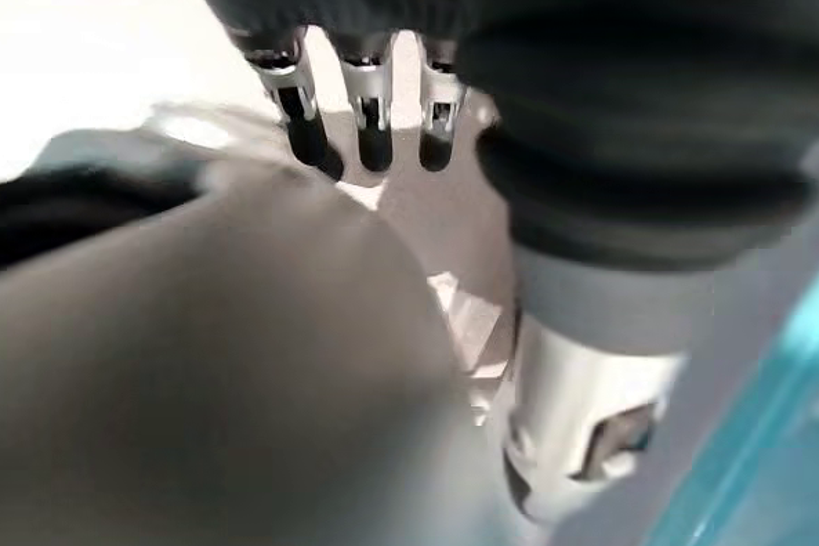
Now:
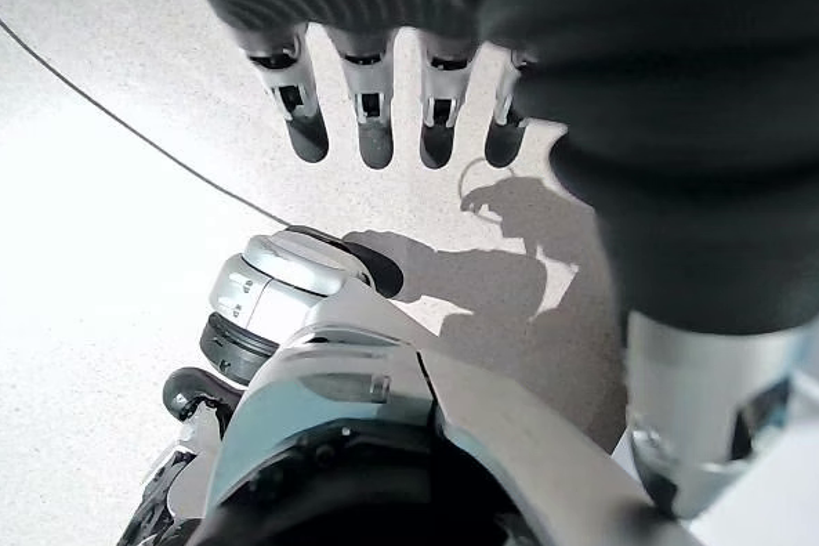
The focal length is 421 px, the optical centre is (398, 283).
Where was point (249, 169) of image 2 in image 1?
[142, 36]
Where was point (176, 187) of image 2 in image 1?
[65, 67]
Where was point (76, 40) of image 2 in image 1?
out of view
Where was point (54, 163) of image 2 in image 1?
out of view
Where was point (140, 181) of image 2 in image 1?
[23, 64]
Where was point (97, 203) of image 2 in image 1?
out of view
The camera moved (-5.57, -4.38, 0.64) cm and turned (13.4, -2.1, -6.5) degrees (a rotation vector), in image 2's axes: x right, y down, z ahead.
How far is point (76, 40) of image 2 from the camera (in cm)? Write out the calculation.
Match in image 1: out of view, so can't triangulate
Depth by eye ≈ 53.3 cm
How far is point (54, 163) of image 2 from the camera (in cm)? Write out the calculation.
Match in image 1: out of view, so can't triangulate
Depth by eye ≈ 55.0 cm
